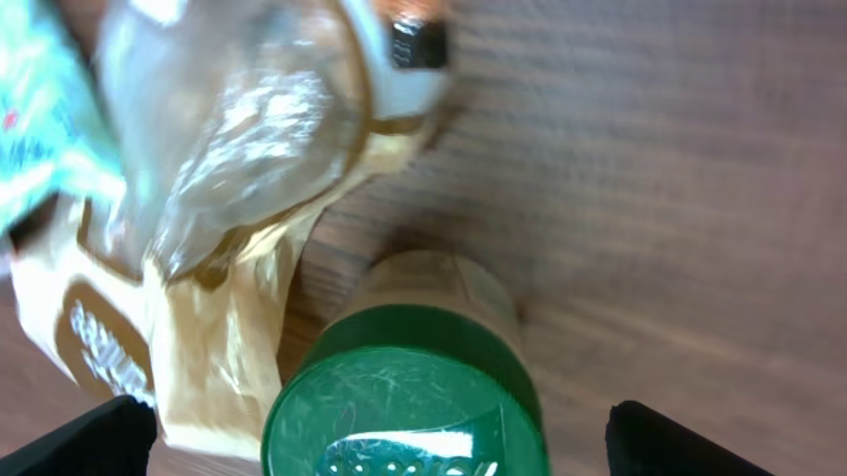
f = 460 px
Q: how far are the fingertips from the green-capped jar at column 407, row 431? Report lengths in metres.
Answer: 0.005
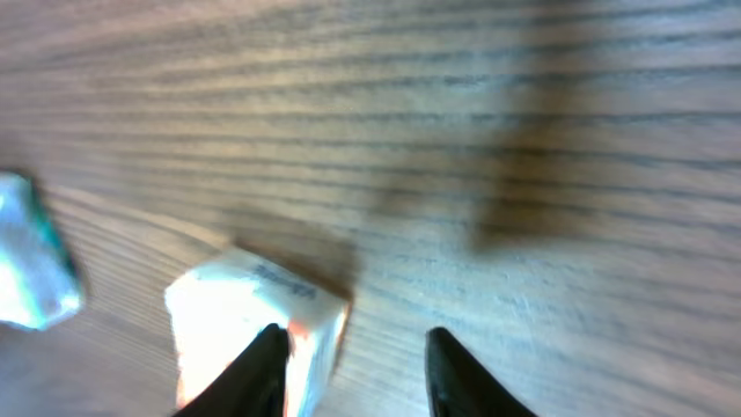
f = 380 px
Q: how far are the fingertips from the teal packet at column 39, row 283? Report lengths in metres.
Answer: 0.181
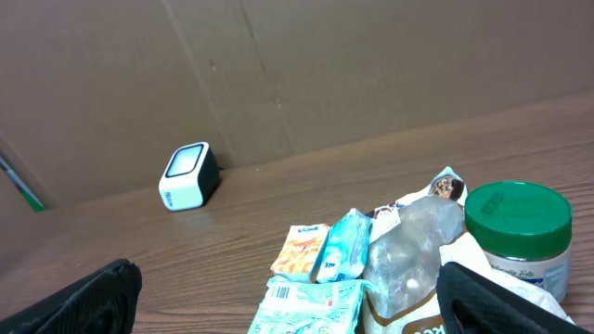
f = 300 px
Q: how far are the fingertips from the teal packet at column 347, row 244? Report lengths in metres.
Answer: 0.222
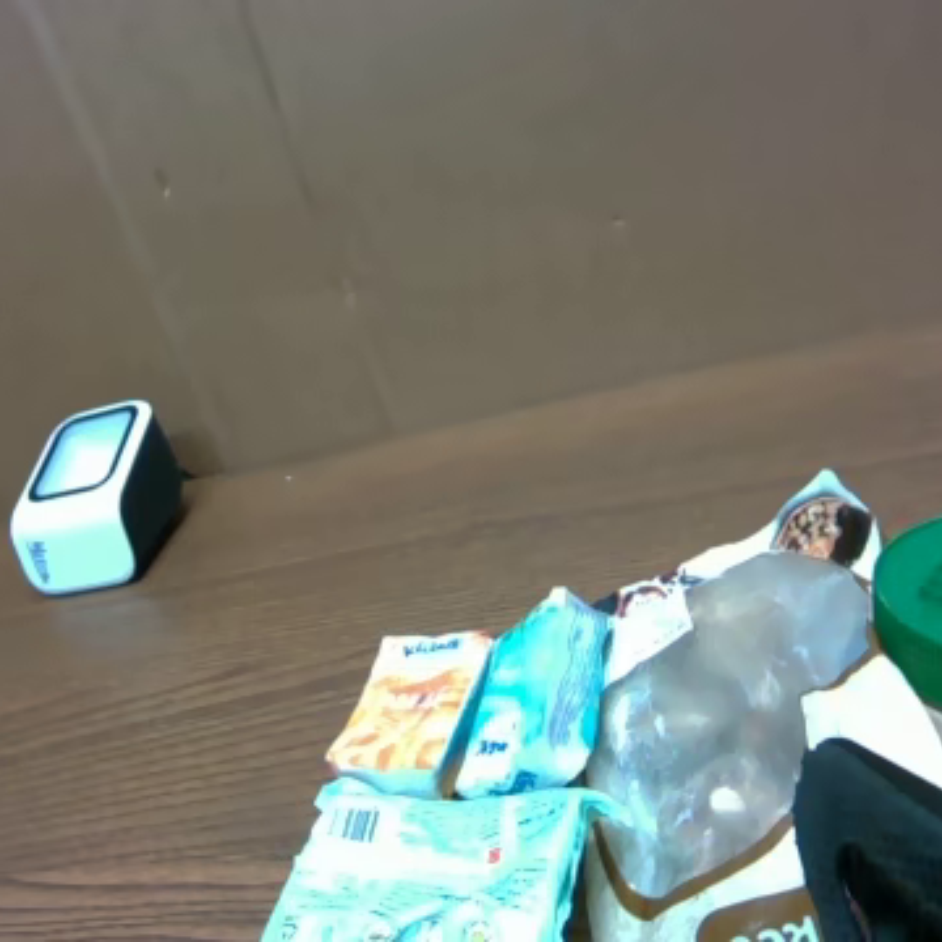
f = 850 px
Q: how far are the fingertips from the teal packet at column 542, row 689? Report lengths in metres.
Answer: 0.221
